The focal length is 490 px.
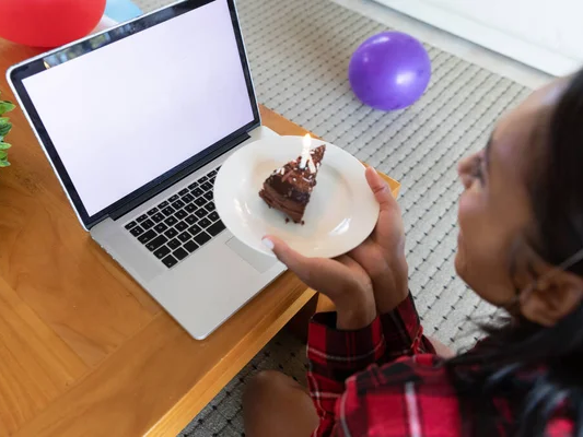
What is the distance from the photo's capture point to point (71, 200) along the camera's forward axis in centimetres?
74

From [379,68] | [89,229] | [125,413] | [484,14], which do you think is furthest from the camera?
[484,14]

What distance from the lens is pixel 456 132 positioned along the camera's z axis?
1.81 m

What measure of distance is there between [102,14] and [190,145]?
0.44 m

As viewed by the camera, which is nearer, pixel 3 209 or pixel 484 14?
pixel 3 209

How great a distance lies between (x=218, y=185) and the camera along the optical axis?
762 mm

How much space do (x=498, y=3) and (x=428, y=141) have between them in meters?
0.70

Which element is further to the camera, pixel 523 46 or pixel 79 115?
pixel 523 46

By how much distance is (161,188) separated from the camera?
0.85 metres

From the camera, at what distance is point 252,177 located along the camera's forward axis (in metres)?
0.80

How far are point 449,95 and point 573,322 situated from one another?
165 cm

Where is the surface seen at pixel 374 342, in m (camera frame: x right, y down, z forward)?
(0.12, 0.19, 0.74)

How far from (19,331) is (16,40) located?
0.67 m

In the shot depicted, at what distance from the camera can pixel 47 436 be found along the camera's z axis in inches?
23.3

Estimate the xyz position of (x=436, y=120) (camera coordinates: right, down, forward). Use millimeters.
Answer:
(546, -368, 1849)

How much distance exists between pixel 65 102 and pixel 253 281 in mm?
376

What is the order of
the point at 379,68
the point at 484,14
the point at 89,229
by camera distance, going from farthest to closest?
the point at 484,14 → the point at 379,68 → the point at 89,229

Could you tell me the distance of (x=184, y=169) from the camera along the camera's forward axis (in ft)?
2.89

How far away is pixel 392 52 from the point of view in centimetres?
164

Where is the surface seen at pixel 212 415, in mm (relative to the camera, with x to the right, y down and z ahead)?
(-174, 435, 1072)

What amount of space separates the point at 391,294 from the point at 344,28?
171cm

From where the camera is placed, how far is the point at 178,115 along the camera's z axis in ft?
2.75
